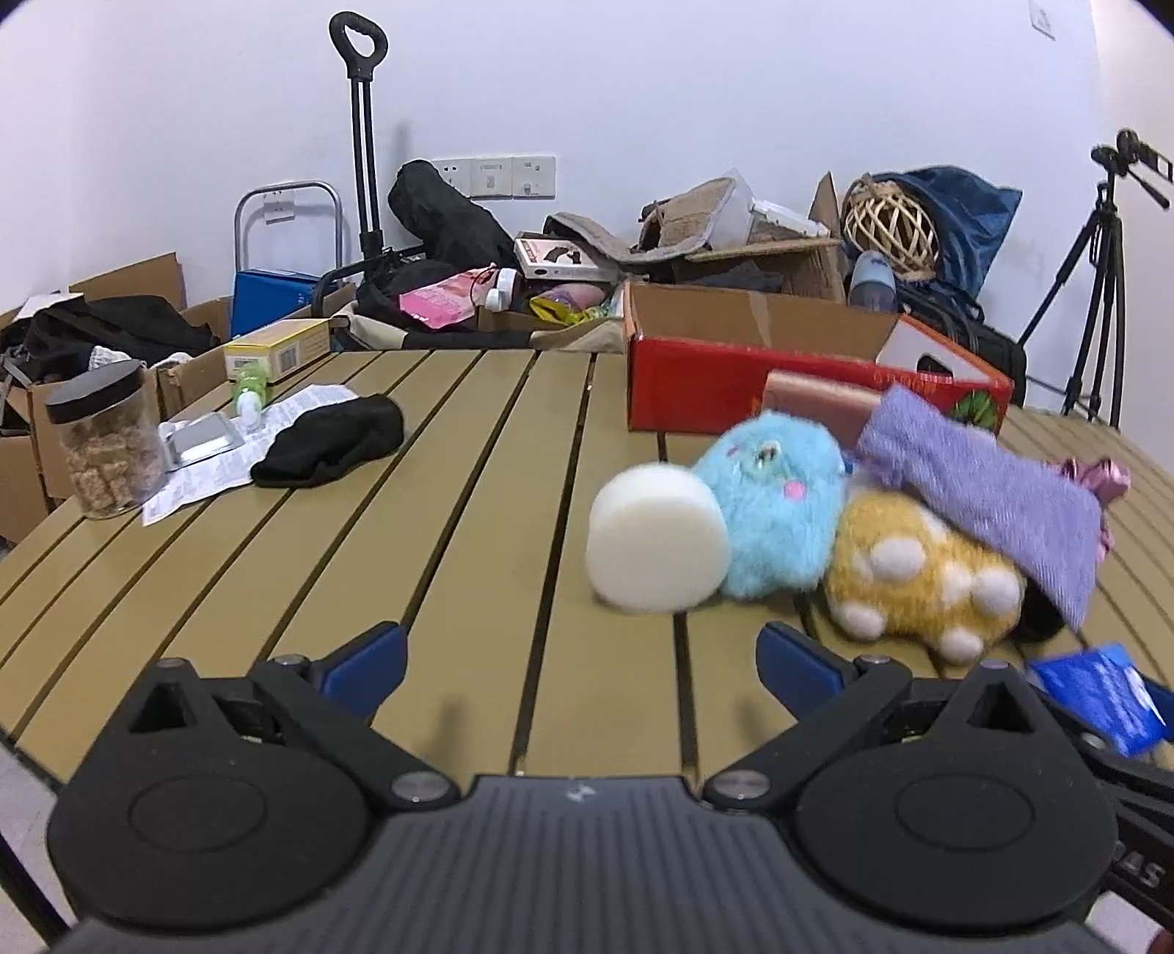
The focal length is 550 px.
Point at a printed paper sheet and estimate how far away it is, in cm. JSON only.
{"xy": [219, 463], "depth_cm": 34.7}
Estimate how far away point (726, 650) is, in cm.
22.0
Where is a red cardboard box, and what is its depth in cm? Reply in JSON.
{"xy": [734, 386], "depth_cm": 37.4}
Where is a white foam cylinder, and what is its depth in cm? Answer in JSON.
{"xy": [654, 544], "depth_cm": 22.2}
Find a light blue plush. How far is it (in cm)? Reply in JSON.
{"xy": [778, 500], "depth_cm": 22.3}
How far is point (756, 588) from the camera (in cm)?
23.3
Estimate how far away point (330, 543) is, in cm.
27.8
